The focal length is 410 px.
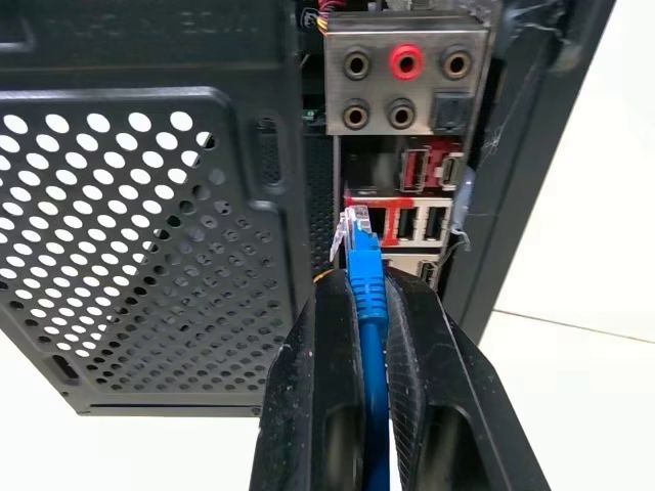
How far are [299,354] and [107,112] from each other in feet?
0.259

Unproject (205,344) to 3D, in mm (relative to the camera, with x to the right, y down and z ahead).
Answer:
(-48, 40, 164)

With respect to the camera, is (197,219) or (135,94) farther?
(197,219)

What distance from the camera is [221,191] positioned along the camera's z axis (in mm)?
116

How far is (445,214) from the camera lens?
0.127m

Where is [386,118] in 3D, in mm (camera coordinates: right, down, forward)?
(17, -33, 105)

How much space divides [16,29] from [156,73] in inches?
1.15

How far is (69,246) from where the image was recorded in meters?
0.130

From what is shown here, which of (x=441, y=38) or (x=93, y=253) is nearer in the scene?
(x=441, y=38)

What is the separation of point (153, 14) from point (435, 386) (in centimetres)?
9.2

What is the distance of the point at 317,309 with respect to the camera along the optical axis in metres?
0.075

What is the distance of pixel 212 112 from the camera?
10.1cm

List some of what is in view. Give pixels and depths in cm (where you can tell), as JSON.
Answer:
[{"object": "tall black computer tower", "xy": [154, 205], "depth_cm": 12.0}, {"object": "thin bright-blue ethernet cable", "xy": [364, 277]}, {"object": "port", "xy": [378, 222], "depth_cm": 13.0}]

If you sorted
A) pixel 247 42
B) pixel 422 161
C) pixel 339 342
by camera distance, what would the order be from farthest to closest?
pixel 422 161
pixel 247 42
pixel 339 342

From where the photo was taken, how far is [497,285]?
14.8 centimetres

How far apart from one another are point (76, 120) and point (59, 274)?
0.062 metres

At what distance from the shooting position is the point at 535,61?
0.321 ft

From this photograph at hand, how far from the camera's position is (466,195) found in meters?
0.123
